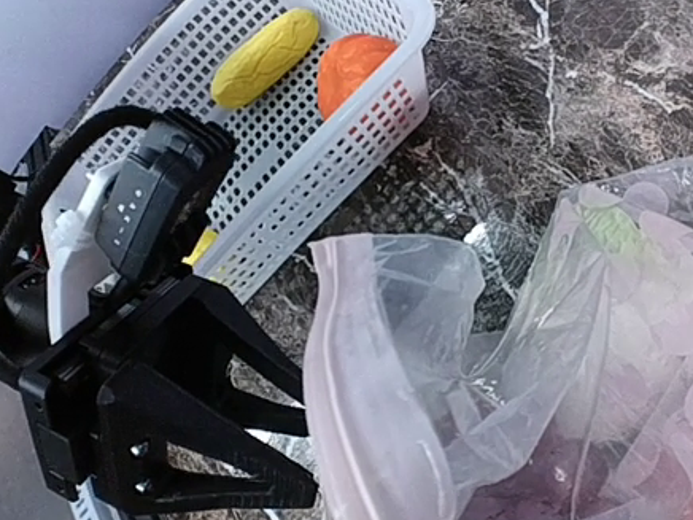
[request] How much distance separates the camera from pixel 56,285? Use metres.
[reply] 0.182
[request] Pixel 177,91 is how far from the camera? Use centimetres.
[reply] 49.5
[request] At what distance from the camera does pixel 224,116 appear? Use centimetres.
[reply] 51.8
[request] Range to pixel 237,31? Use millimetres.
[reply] 485
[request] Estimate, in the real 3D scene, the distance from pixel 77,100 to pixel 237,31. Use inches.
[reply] 17.2
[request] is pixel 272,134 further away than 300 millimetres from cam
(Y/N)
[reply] Y
